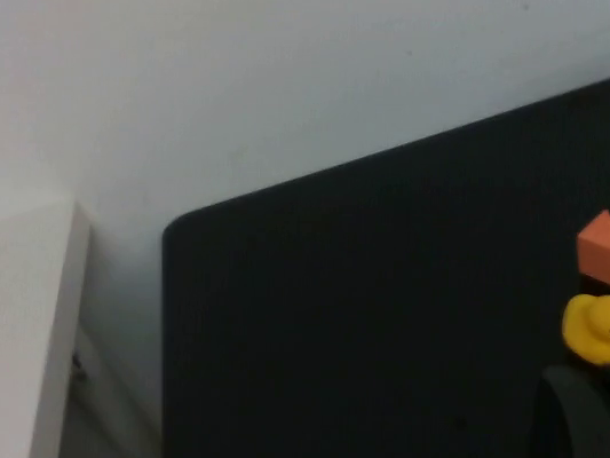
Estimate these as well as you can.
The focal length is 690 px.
Question: Please tell me the depth of the point at [416, 389] as seen from the camera. [cm] Reply in plain English.
Answer: I'd estimate 50.9 cm.

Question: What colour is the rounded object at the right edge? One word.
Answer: Yellow

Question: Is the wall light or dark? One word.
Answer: Light

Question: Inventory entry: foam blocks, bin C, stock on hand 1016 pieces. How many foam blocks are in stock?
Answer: There are 1016 pieces in stock.

Question: From the camera, how far is the point at [533, 173]? [cm] Reply in plain English.
Answer: It's 68.7 cm away.

Question: Looking at this photo, what's the depth of the point at [72, 66]? [cm] Reply in plain English.
Answer: Roughly 69.2 cm.

Question: Quick one: the point at [21, 168] nearer the lens than the spot at [602, 329]?
Answer: No.

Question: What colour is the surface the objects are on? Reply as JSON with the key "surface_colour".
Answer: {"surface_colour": "black"}

